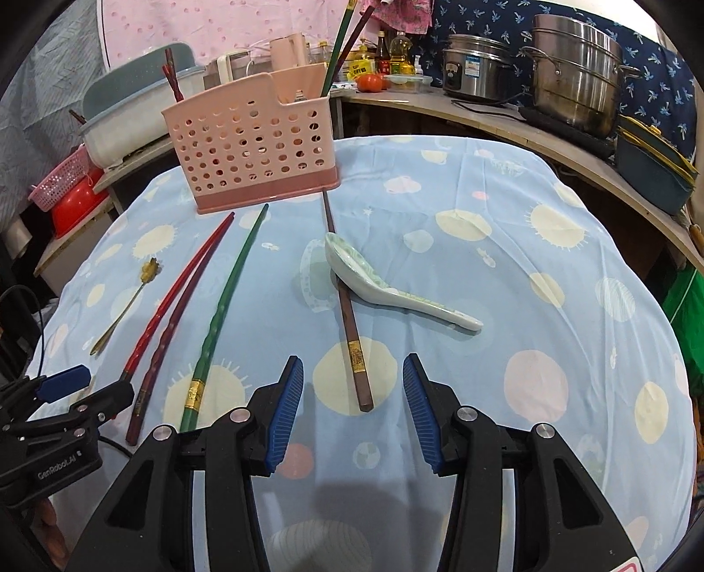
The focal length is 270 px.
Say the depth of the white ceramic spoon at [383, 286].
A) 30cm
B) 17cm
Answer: B
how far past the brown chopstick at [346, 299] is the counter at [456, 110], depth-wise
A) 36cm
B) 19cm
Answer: A
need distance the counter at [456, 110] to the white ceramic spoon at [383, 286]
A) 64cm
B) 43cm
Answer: A
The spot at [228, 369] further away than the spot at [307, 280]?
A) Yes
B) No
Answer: B
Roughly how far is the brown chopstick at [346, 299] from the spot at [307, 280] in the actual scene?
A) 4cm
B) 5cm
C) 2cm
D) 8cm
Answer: A
